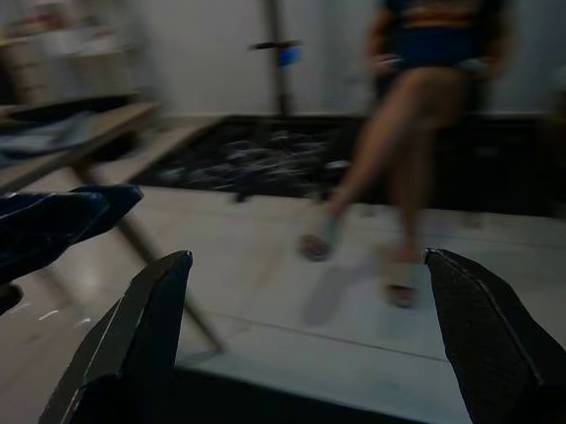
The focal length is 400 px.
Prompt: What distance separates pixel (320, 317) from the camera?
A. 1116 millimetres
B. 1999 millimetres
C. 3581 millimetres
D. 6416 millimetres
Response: A

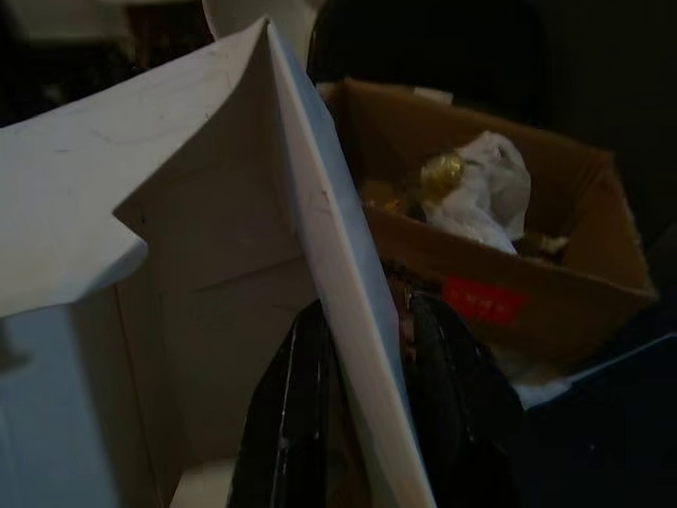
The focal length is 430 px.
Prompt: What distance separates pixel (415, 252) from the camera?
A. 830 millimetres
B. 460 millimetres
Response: B

